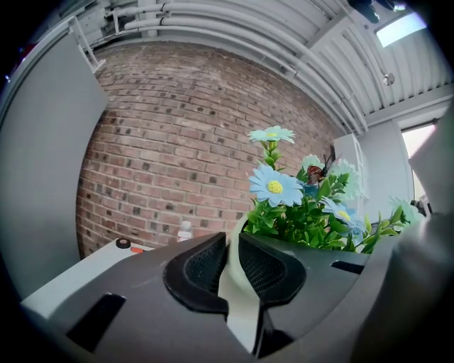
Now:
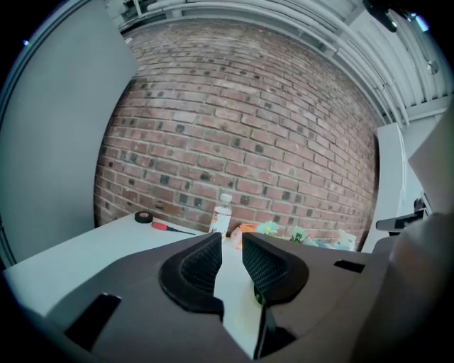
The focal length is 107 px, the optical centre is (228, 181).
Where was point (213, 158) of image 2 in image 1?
[175, 191]
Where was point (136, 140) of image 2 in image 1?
[109, 175]
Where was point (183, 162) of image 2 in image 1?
[150, 195]
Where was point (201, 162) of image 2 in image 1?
[165, 195]
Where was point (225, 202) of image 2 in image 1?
[186, 228]
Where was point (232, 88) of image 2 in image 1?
[189, 127]
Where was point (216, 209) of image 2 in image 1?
[178, 234]
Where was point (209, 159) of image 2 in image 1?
[172, 192]
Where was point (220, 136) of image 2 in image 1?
[179, 172]
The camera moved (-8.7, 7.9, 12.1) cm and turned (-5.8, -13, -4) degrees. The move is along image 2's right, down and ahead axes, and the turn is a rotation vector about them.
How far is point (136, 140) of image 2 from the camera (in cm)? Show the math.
Same point in image 1: (109, 175)
Lens distortion: too large to triangulate
Estimated depth ≈ 40.9 cm
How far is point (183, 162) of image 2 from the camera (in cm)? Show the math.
Same point in image 1: (150, 195)
Lens distortion: too large to triangulate
Estimated depth ≈ 43.1 cm
